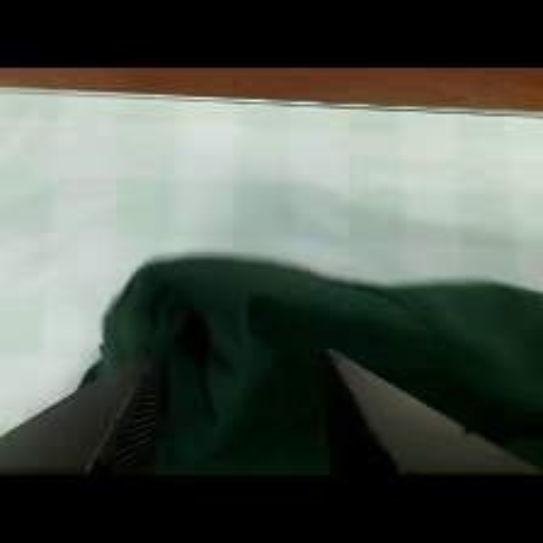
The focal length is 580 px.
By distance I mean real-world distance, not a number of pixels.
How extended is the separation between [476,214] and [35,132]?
0.996 ft

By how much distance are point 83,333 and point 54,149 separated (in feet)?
0.41

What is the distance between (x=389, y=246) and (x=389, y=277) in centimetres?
2.2

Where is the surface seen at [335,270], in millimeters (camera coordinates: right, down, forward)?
(55, -7, 385)

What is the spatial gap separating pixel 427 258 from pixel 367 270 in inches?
1.68

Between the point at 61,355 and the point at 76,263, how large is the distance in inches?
2.33

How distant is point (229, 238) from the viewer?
0.38m

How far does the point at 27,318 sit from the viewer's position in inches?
14.36

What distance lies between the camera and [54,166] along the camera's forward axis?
15.17 inches

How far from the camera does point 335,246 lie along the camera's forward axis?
0.39m

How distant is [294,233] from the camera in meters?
0.39

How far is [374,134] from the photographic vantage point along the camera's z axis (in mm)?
402

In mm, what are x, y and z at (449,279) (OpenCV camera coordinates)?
(132, -1, 390)

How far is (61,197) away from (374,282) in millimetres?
213

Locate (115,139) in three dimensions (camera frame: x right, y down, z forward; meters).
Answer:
(-0.093, -0.095, 0.392)

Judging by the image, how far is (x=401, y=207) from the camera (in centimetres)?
39.6

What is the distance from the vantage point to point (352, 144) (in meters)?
0.40

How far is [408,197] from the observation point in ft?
1.30
